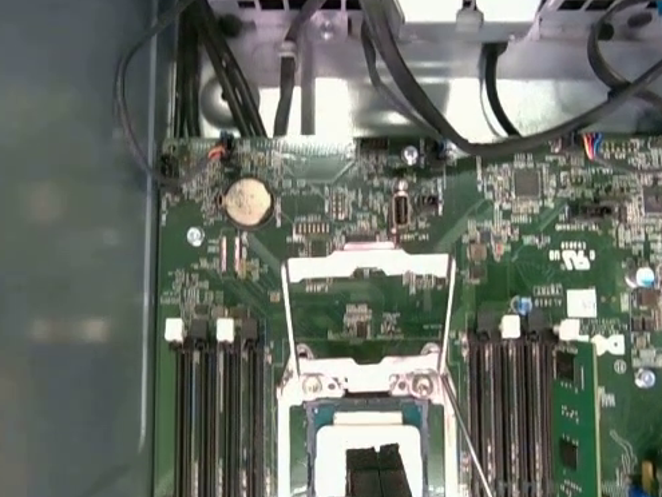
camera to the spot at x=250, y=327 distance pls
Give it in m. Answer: I'd estimate 0.212 metres.
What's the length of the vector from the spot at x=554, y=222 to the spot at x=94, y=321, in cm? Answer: About 18.9 centimetres apart.
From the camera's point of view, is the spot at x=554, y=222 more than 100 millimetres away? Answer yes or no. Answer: Yes.
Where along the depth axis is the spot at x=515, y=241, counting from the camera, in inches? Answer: It's 9.1 inches away.
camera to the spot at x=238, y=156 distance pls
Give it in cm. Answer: The depth is 23.7 centimetres.
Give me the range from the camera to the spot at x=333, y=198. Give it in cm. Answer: Roughly 23.5 centimetres from the viewpoint.
